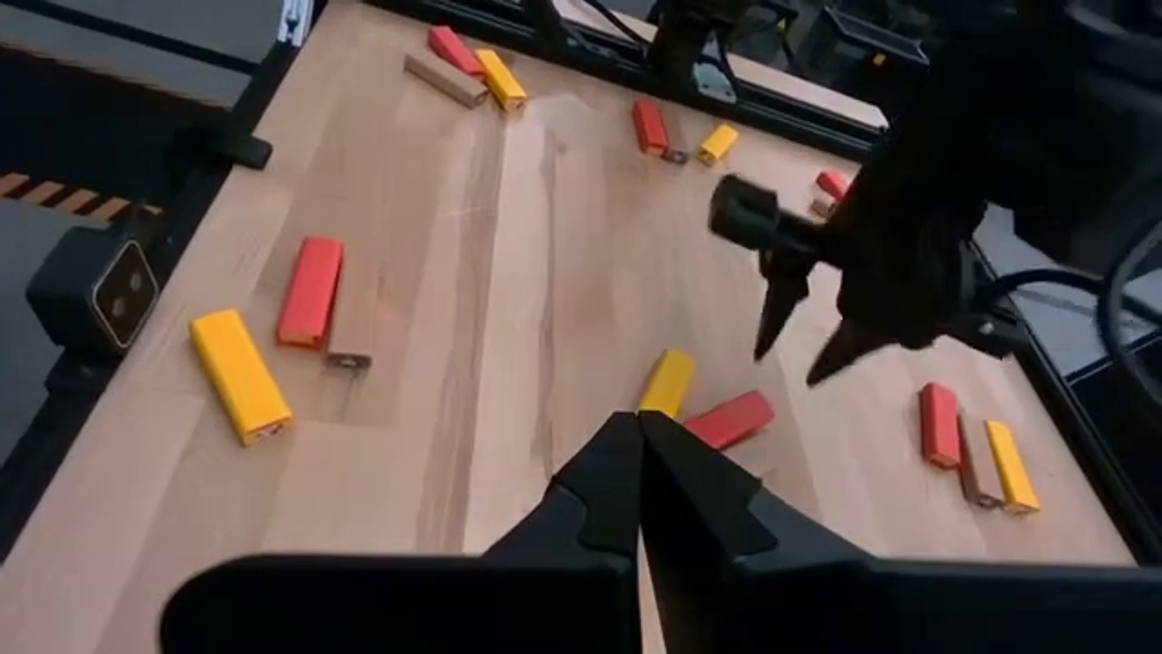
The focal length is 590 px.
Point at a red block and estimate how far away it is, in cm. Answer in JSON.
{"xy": [309, 302], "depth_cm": 33.8}
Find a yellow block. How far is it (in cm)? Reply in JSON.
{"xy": [236, 369], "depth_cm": 29.8}
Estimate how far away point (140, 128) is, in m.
1.44
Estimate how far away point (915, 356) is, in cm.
52.8
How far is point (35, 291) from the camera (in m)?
0.26
